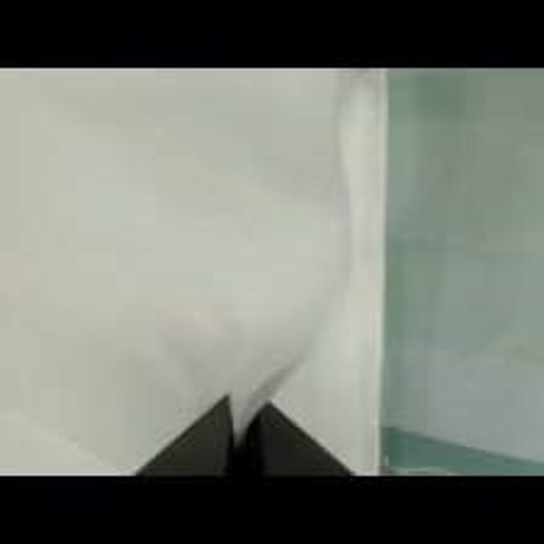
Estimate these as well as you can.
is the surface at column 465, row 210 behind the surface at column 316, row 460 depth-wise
yes
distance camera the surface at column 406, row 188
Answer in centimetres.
18.3
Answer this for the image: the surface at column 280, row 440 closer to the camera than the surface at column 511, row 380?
yes
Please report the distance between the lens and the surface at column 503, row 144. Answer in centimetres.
16.7
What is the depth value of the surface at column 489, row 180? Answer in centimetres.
17.3
